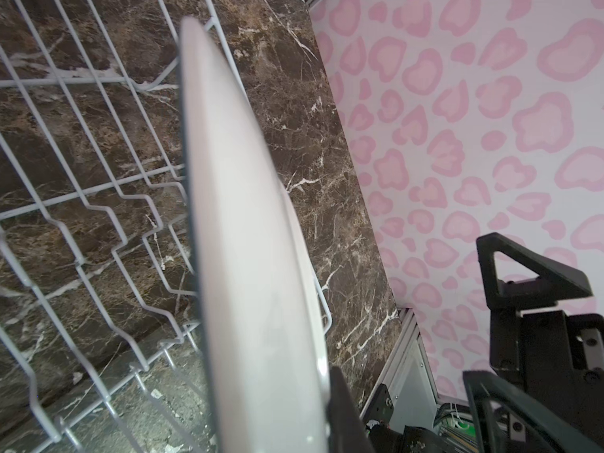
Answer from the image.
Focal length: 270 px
1. From the camera, how far is the surface at <164, 72>?
A) 59.8 cm
B) 30.1 cm
B)
2. Is it the case that the surface at <180, 11> lies farther from the camera than the surface at <54, 94>?
A) Yes
B) No
A)
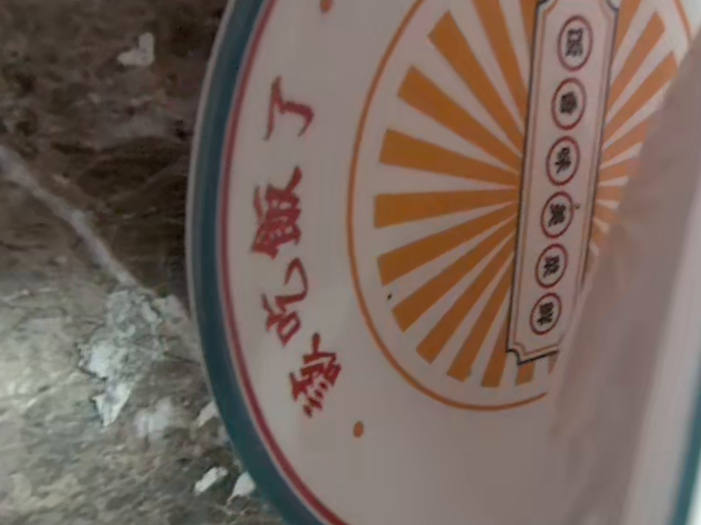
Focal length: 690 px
3. From the camera, how far is the sunburst plate seen at <401, 209>?
A) 31.1 cm
B) 16.3 cm
B)
4. Is it the case that the surface at <274, 410> lies farther from the camera than the surface at <172, 484>?
A) No
B) Yes
A)
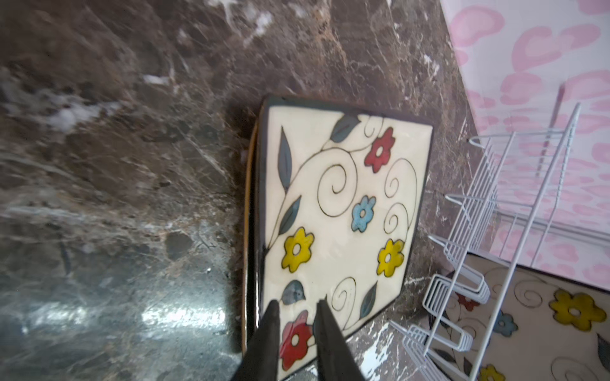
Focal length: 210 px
5. From the camera, how far is the surface at <535, 259>?
A) 152.7 cm
B) 321.7 cm
C) 72.5 cm
D) 677.7 cm
C)
6. Is it the case that the surface at <182, 336> lies farther from the camera than the surface at <544, 53>?
A) No
B) Yes
A)
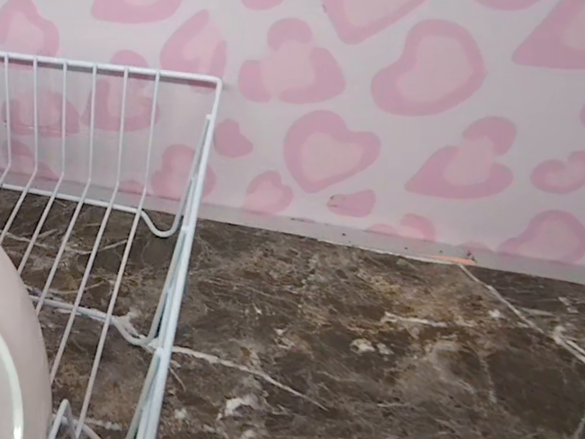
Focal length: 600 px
7. From the camera, how far is the surface at <393, 69>?
A) 50.4 cm
B) 25.7 cm
A)
8. Is it the case that the surface at <356, 381> lies farther from the camera than the surface at <335, 151>?
A) Yes
B) No
B)
